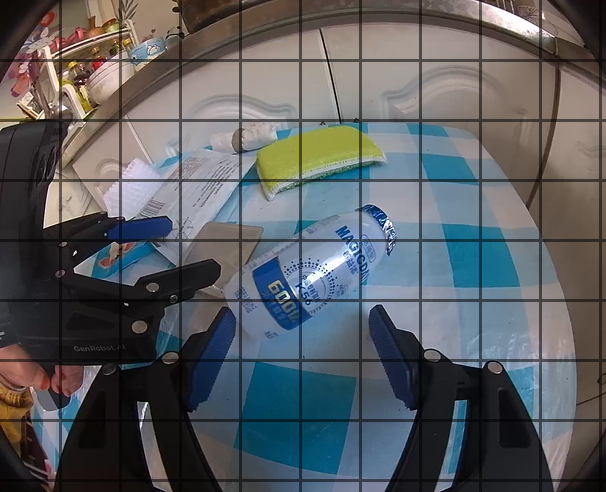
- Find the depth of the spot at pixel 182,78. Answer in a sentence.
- Its depth is about 272 mm.
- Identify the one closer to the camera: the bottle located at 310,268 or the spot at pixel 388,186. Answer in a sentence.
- The bottle located at 310,268 is closer to the camera.
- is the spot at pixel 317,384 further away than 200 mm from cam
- no
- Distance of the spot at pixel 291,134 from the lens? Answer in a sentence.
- It's about 313 mm away.
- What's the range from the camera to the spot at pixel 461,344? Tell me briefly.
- 100 mm.
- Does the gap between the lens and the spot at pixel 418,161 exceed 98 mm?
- yes
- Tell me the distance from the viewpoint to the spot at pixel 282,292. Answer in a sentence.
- The spot at pixel 282,292 sits about 101 mm away.
